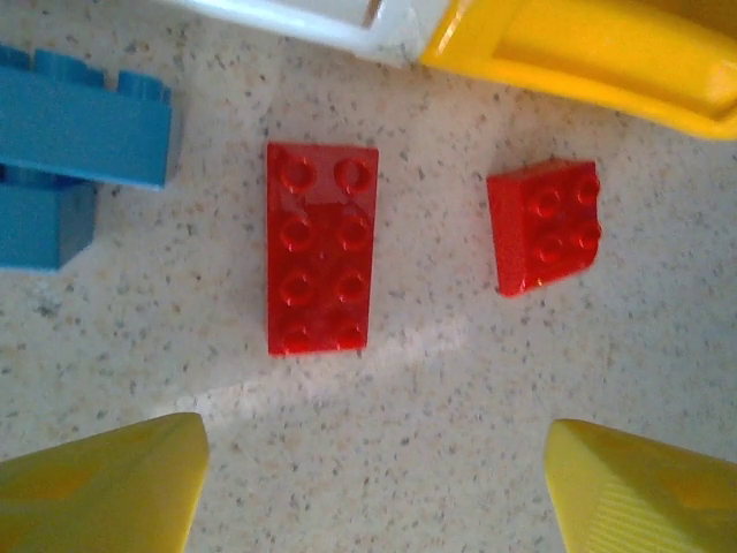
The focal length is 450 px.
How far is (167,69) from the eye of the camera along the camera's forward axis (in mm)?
123

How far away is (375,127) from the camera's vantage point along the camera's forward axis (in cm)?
14.5

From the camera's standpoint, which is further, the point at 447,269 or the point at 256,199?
the point at 447,269

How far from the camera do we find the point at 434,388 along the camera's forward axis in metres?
0.183

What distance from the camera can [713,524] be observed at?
56 millimetres

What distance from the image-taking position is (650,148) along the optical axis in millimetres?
179

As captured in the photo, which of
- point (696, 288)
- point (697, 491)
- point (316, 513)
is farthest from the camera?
point (696, 288)

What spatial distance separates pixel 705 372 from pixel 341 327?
0.690ft

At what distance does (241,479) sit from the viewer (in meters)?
0.169

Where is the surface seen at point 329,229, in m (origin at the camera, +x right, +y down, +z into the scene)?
(-0.011, -0.013, 0.127)

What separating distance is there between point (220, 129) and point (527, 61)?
0.287ft

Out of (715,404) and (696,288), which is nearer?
(696,288)

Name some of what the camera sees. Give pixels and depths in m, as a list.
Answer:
- short red brick [544, 226]: 0.151 m
- long red brick [324, 263]: 0.129 m
- white bin [335, 23]: 0.102 m

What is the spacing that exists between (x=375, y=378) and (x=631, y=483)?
4.52 inches

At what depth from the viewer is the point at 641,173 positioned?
0.596ft

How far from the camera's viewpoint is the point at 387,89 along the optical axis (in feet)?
0.466

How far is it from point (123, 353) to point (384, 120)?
112 millimetres

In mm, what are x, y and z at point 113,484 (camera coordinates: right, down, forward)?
(-36, 30, 63)
